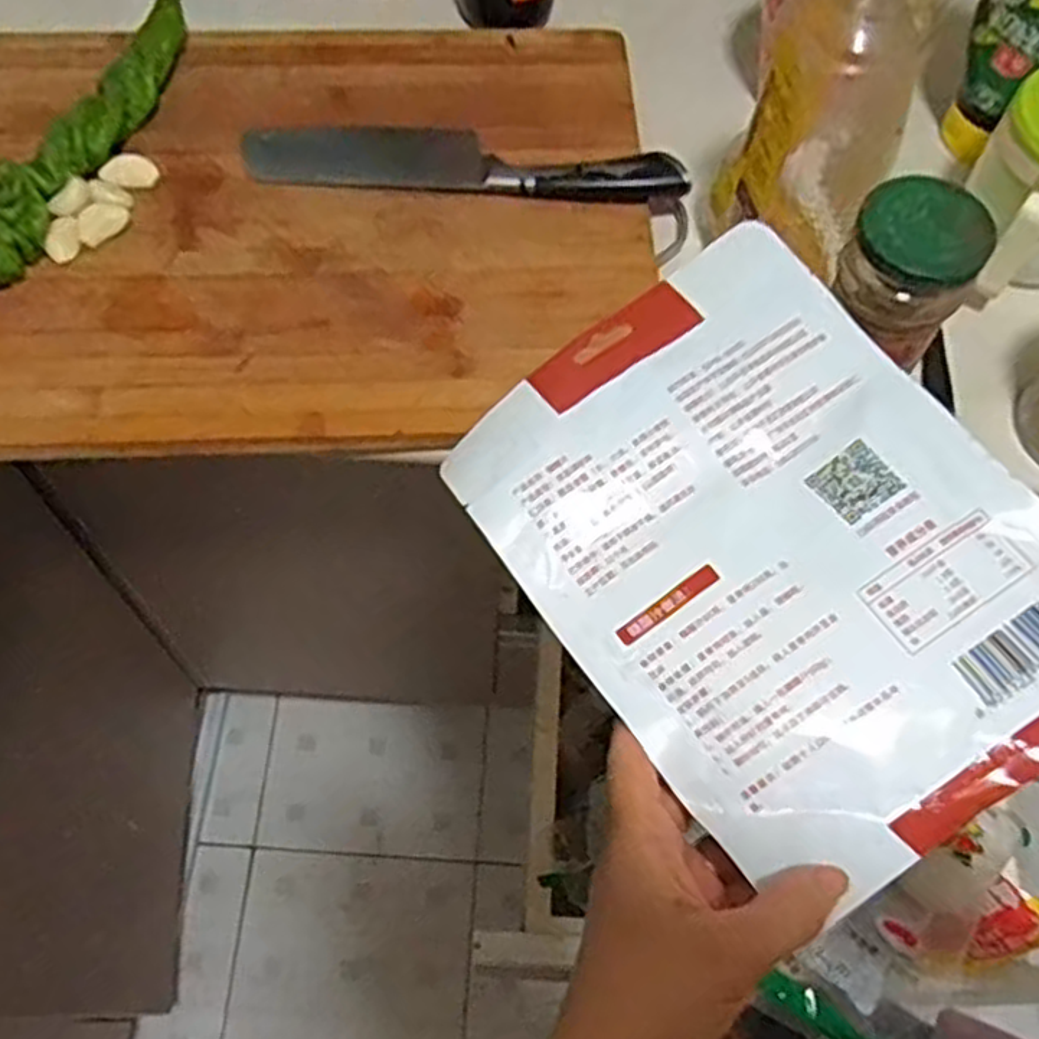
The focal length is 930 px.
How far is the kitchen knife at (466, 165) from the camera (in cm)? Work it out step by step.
Opposite edges: (240, 148), (688, 176)
True size across the line of sight ≈ 29.1 cm
Size in pixels = sqrt((688 - 240)^2 + (176 - 148)^2) = 449 px
Distance = focal length * true size / size in pixels = 930 * 29.1 / 449 = 60.3 cm
